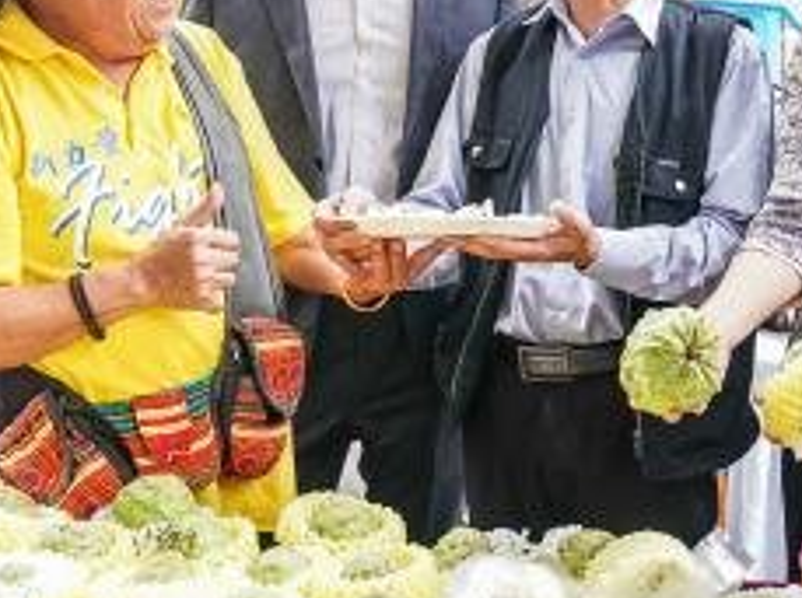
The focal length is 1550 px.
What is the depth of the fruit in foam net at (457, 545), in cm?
201.8
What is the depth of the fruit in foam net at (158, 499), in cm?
209.0
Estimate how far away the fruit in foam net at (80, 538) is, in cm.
201.4
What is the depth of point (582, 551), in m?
2.020
